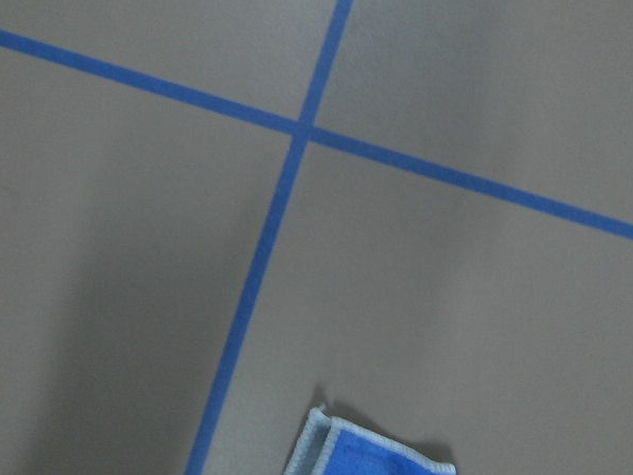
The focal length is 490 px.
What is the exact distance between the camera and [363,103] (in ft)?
1.036

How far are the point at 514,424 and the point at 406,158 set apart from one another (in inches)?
7.27

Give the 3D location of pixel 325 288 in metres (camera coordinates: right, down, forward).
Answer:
(0.006, 0.032, 0.309)

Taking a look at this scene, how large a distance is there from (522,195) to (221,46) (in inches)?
8.57

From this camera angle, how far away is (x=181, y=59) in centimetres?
31.0

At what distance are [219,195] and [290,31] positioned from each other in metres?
0.116

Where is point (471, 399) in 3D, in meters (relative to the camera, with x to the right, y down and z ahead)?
(0.099, 0.103, 0.311)

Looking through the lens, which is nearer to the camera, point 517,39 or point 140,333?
point 140,333

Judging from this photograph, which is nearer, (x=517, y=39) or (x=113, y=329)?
(x=113, y=329)

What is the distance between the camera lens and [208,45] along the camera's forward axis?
1.022 feet

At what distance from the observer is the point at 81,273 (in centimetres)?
30.0

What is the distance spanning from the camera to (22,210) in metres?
0.300

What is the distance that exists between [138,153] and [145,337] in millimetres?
115

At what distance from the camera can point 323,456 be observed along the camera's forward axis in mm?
289

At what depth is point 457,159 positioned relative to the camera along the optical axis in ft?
1.042

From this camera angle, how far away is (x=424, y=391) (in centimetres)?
30.9

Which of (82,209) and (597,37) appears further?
(597,37)

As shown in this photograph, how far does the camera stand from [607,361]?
31.8 centimetres

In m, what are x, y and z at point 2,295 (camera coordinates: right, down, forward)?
(-0.192, 0.035, 0.296)

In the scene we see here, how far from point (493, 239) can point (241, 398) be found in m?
0.190

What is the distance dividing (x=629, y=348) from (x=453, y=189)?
0.512 ft
